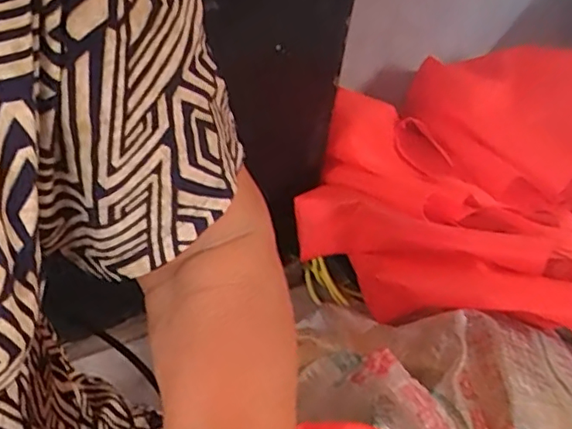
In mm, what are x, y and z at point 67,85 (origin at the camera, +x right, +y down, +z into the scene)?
(-78, -46, 212)

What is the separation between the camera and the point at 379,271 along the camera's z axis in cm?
75.1

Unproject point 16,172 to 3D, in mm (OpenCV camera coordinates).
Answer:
(-94, -15, 207)

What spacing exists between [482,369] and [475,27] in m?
0.781

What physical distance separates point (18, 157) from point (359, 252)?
0.602 m

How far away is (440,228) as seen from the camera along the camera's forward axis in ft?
2.326

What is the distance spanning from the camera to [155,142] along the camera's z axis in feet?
0.778

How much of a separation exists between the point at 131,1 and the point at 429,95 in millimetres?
878

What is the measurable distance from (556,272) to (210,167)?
2.018 ft

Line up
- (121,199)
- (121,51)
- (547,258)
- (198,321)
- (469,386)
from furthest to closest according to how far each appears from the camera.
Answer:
(547,258) → (469,386) → (198,321) → (121,199) → (121,51)

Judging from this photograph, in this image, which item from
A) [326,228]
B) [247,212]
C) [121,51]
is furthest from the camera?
[326,228]

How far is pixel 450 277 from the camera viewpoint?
0.705 metres

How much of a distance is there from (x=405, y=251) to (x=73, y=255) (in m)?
0.511

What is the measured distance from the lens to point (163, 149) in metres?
0.241

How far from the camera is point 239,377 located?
264 mm

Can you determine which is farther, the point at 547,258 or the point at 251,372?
the point at 547,258

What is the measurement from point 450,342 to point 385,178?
24.6 centimetres

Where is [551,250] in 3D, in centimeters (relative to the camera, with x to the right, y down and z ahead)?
(33.4, 4.5, 71.1)

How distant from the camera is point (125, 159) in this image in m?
0.232

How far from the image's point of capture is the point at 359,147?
32.47 inches

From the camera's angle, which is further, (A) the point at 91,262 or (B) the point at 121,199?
(A) the point at 91,262

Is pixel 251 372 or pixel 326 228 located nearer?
pixel 251 372

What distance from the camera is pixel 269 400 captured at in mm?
266
